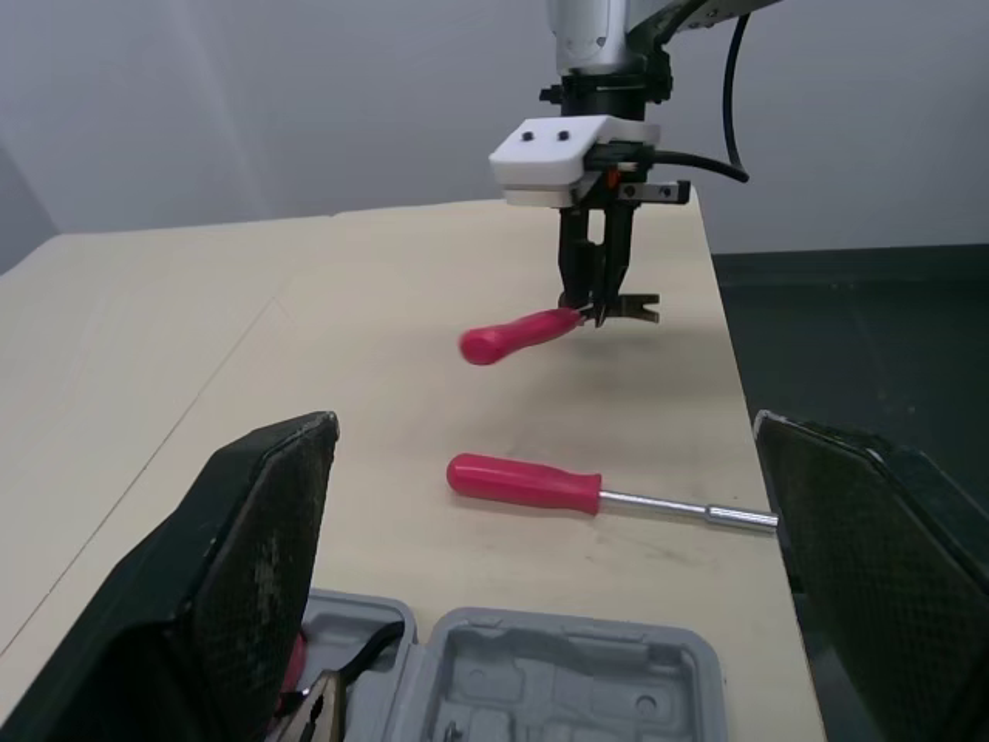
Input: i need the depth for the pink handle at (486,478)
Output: The depth is 12.9 in.
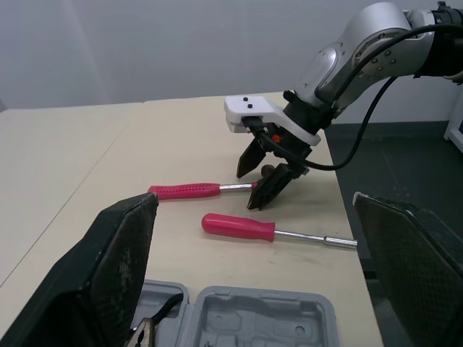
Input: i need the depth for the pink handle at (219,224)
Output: The depth is 12.7 in.
